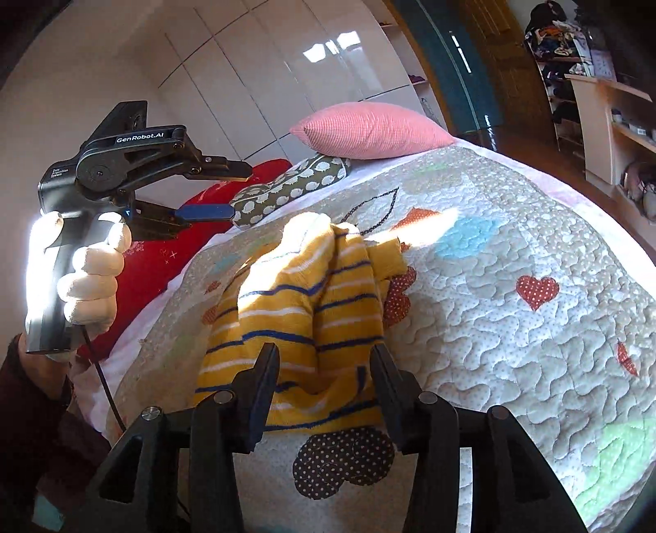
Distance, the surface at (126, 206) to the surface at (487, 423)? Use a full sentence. As the crow flies, the surface at (126, 206) to the surface at (487, 423) is 0.27 m.
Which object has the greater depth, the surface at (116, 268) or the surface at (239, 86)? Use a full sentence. In this photo, of the surface at (116, 268) and the surface at (239, 86), the more distant one is the surface at (239, 86).
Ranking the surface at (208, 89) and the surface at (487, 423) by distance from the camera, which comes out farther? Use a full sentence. Of the pair the surface at (208, 89) and the surface at (487, 423), the one farther out is the surface at (208, 89).
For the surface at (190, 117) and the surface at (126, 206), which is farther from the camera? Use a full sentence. In this photo, of the surface at (190, 117) and the surface at (126, 206), the more distant one is the surface at (190, 117).
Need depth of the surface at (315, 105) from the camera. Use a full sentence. The surface at (315, 105) appears at a camera distance of 1.75 m.
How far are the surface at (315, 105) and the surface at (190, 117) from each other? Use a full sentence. From the surface at (315, 105) to the surface at (190, 117) it is 1.28 m.
